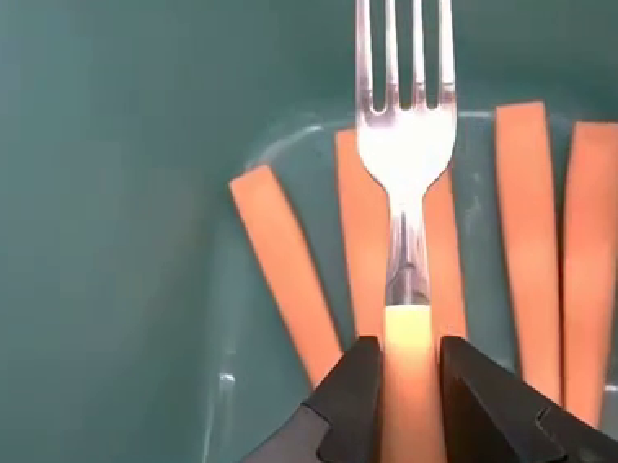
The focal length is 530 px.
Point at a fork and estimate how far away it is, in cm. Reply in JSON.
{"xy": [403, 116], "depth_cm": 11.4}
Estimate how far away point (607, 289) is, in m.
0.178
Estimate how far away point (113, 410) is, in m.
0.150
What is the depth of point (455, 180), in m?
0.201
